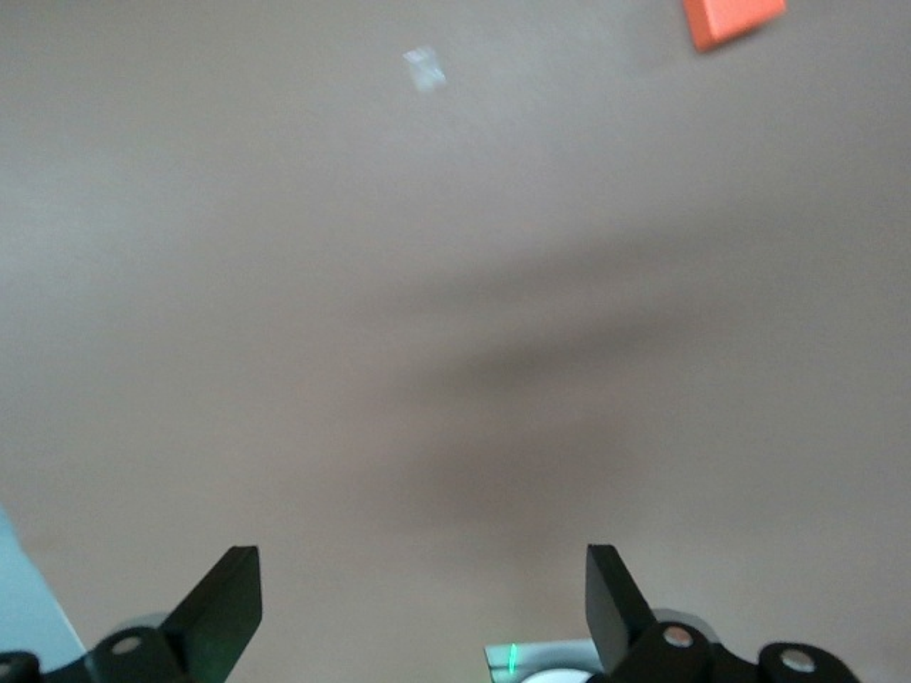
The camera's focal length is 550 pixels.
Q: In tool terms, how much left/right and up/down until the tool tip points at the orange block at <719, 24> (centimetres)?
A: 19.6 to the right, 27.3 up
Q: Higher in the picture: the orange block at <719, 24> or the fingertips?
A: the orange block at <719, 24>
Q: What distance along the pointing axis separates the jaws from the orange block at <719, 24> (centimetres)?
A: 25.3
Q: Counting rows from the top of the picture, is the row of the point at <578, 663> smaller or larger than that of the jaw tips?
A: larger
